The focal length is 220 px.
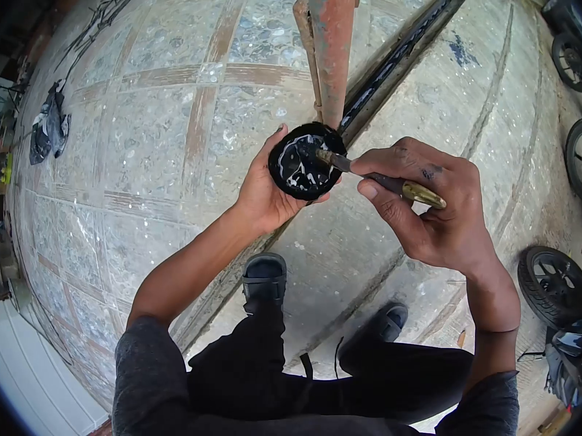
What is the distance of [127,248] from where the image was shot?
1.933ft

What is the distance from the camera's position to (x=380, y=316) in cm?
62.0

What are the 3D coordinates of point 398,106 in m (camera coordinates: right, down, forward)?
(0.302, -0.313, 0.521)

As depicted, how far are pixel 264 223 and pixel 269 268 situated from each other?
11.17 inches

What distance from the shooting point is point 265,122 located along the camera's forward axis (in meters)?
0.531

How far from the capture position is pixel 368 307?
0.611 m

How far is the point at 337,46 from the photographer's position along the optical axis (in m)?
0.183

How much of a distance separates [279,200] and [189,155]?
0.380 metres

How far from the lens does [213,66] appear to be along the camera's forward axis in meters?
0.490

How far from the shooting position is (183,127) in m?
0.524

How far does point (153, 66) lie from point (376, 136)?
0.704m

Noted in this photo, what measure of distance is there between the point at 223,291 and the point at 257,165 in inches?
23.00

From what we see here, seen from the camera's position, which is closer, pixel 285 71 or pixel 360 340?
pixel 285 71

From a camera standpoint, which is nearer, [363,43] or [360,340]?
[363,43]

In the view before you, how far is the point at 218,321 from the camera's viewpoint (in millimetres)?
610

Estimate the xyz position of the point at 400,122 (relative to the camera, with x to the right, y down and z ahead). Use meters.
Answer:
(0.304, -0.265, 0.528)

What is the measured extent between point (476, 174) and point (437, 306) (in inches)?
27.61

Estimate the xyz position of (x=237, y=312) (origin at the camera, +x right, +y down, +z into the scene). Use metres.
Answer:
(-0.167, 0.295, 0.640)

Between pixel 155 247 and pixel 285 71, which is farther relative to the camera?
pixel 155 247

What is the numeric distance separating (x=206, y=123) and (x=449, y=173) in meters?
0.571

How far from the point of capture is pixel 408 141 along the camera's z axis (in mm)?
134
